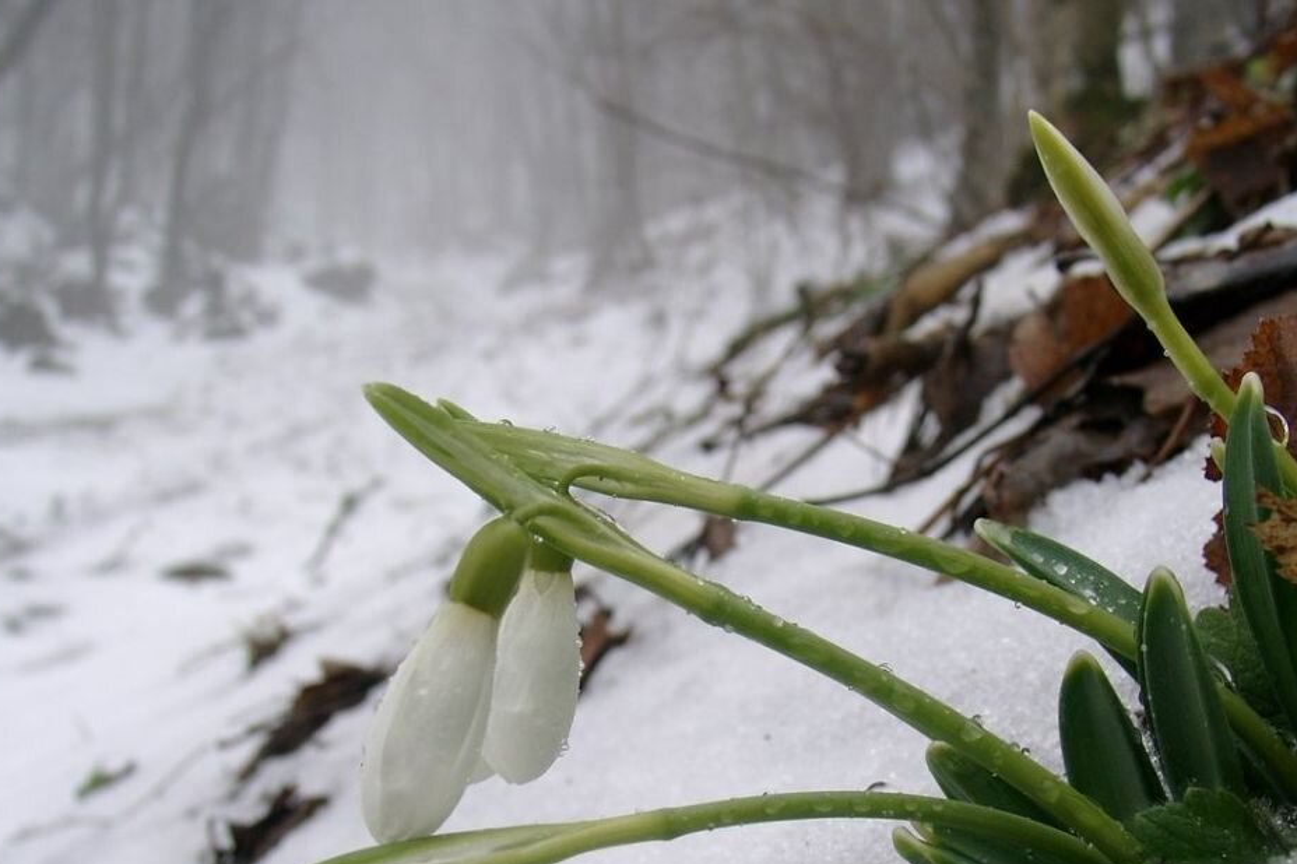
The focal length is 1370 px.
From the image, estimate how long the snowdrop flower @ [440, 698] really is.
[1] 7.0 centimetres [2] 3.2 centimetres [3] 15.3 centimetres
2
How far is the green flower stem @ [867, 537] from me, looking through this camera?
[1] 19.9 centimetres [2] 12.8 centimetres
2
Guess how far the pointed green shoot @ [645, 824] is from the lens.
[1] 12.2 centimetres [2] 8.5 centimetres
1
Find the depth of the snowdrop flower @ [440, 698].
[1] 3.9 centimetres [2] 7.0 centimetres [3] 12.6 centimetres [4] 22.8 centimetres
3
